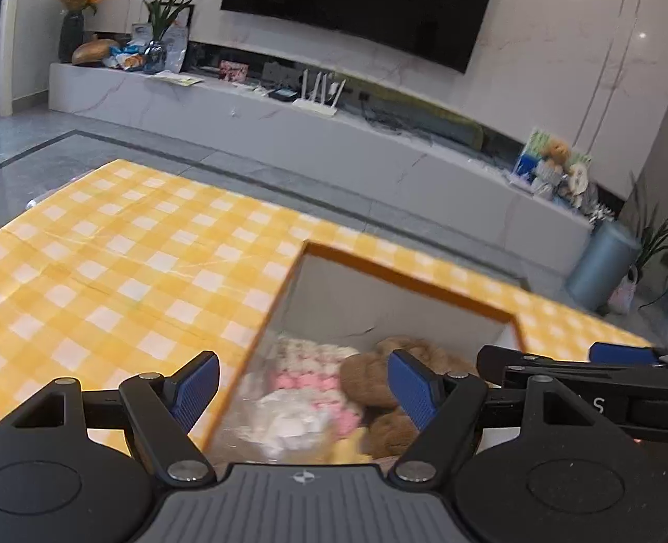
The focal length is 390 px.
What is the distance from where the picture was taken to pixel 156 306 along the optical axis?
1.285 feet

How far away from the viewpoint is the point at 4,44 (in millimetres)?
1366

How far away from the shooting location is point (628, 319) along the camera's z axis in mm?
1664

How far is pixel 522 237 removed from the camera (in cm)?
172.5

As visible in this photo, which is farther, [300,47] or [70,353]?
[300,47]

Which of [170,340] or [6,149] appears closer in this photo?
[170,340]

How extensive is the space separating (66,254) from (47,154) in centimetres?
149.2

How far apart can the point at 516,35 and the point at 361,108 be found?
88.6 cm

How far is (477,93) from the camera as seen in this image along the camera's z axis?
1661mm

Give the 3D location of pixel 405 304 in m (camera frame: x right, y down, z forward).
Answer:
(0.067, 0.031, 0.362)

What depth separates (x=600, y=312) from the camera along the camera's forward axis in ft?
5.27

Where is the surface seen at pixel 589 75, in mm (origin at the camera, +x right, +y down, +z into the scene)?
(1304, -958, 1457)

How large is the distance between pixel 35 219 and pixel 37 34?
7.448 feet

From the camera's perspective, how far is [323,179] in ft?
5.84

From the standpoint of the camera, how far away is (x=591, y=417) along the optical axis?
6.9 centimetres

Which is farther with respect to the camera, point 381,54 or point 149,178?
point 381,54

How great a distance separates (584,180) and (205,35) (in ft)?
6.97
